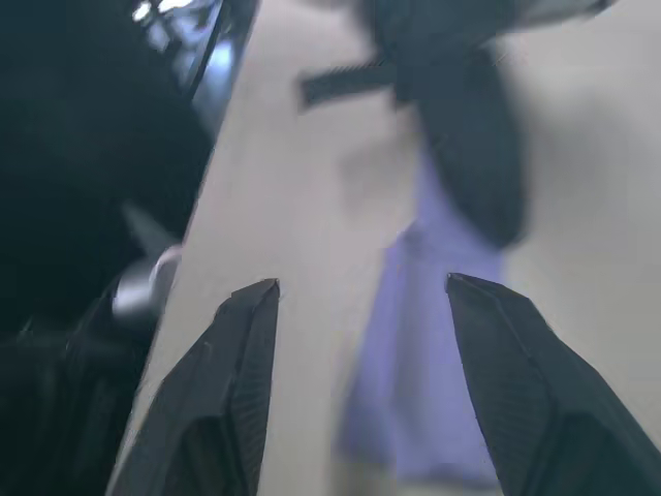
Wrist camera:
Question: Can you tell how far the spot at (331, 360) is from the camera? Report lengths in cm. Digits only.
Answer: 13.6

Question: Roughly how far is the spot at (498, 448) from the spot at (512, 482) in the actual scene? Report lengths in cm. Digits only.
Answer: 0.5

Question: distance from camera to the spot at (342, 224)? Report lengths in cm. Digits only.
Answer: 16.7

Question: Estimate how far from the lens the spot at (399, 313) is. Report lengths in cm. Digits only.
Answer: 14.0

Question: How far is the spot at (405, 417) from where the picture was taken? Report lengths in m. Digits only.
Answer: 0.121

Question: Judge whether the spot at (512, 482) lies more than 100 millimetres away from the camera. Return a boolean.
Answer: false

